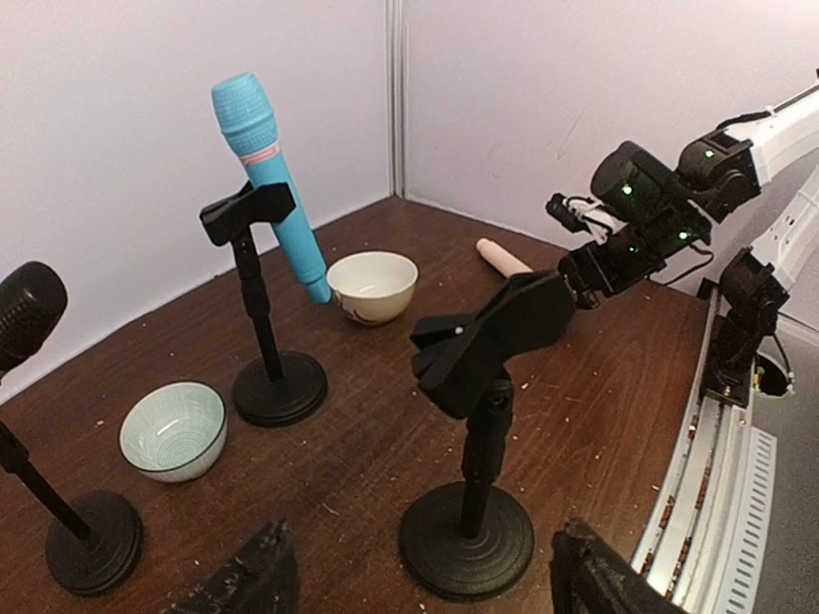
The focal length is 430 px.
**Question:** Should someone who says the light blue microphone appears right of the gripper in the wrist camera view be corrected?
**Answer:** Yes.

**Question:** Would moving the gripper left in the camera's view bring it closer to the light blue microphone?
**Answer:** Yes.

